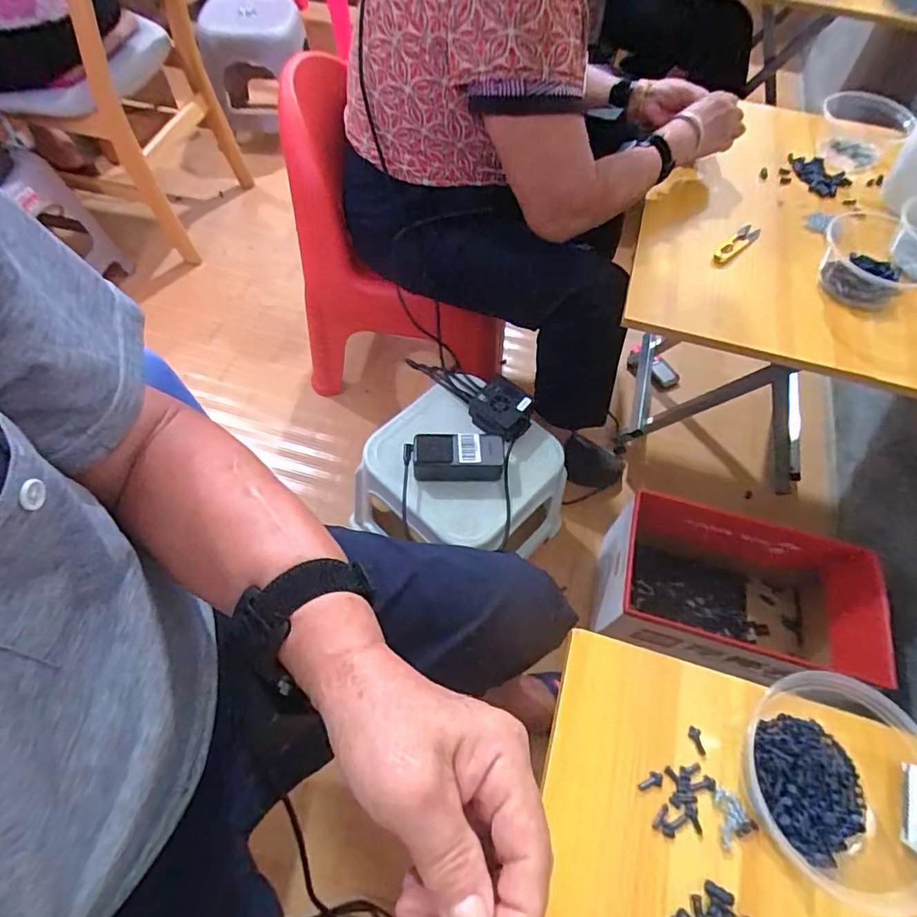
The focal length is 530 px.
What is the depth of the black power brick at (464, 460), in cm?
80.0
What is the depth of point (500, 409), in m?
0.82
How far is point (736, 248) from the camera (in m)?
0.73
